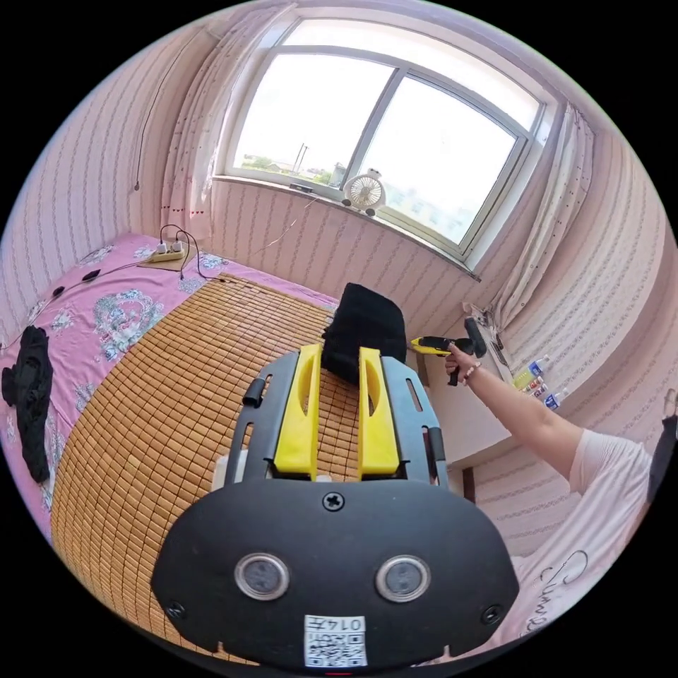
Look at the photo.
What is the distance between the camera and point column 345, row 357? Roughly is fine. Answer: 25 inches.
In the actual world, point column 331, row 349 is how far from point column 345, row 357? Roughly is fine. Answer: 2 inches.
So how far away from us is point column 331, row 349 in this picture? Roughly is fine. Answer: 26 inches.
